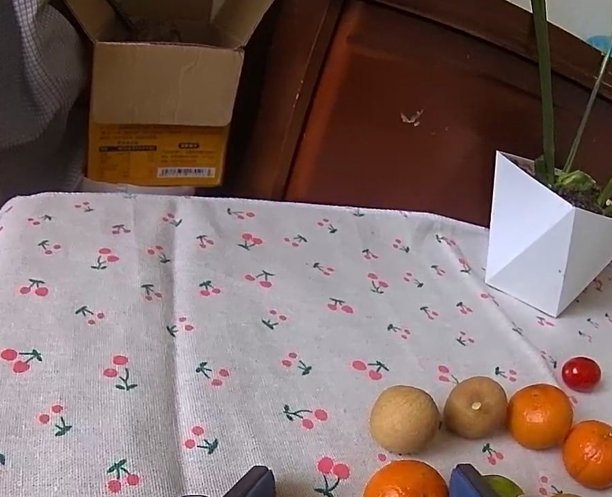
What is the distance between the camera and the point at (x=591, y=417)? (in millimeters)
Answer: 236 millimeters
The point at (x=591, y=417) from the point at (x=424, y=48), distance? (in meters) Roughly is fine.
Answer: 0.24 meters
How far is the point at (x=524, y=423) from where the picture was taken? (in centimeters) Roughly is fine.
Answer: 20 centimeters
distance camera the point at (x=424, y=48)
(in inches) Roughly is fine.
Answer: 12 inches
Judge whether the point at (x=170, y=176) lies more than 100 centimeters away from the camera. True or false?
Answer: False
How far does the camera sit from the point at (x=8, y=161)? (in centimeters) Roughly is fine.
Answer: 36 centimeters
